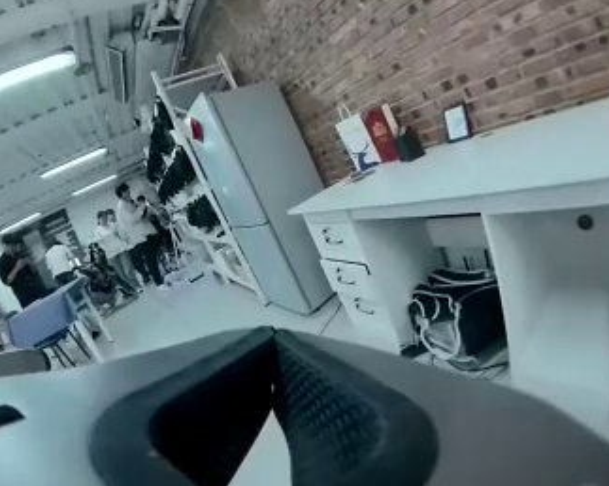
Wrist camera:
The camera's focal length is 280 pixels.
**Please report the distance between the lens and the desk @ (479, 168). [mm] Roughly is fine. Answer in JSON.**
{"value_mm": 673}

**The spot at pixel (34, 313) and the spot at pixel (494, 76): which of them is farther from the lens? Answer in JSON.**
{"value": "spot at pixel (34, 313)"}

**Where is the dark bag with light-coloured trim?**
It is under the white desk.

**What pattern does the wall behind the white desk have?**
It has a brick pattern, with some bricks darker than others.

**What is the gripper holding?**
The gripper is not holding anything.

